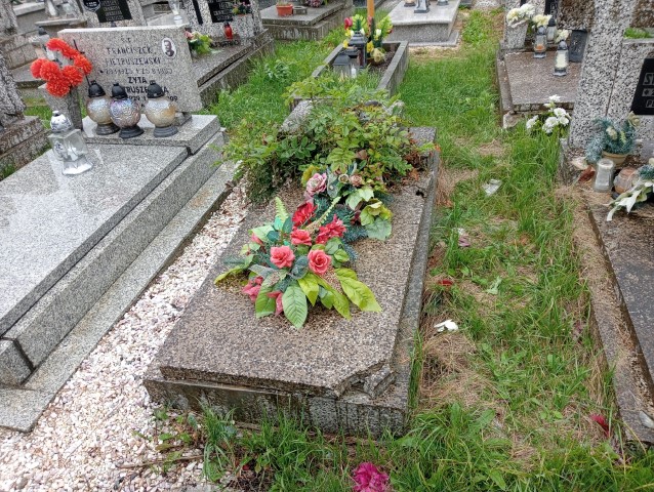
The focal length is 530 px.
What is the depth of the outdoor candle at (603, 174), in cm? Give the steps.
Edges: (606, 158), (601, 192)
True span ≈ 16.9 cm
Span in the image = √((606 − 601)² + (192 − 158)²) = 34 px
Distance from the camera = focal length × true span / span in the image = 530 × 16.9 / 34 = 263.4 cm
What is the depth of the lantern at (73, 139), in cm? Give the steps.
Edges: (55, 110), (80, 174)
True span ≈ 35.3 cm
Span in the image = √((80 − 55)² + (174 − 110)²) = 69 px
Distance from the camera = focal length × true span / span in the image = 530 × 35.3 / 69 = 271.1 cm
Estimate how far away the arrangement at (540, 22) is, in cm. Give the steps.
Edges: (531, 19), (550, 19)
True span ≈ 16.5 cm
Span in the image = 550 − 531 = 19 px
Distance from the camera = focal length × true span / span in the image = 530 × 16.5 / 19 = 460.3 cm
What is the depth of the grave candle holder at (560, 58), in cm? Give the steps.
Edges: (564, 40), (559, 76)
True span ≈ 28.4 cm
Span in the image = √((564 − 559)² + (76 − 40)²) = 36 px
Distance from the camera = focal length × true span / span in the image = 530 × 28.4 / 36 = 418.1 cm
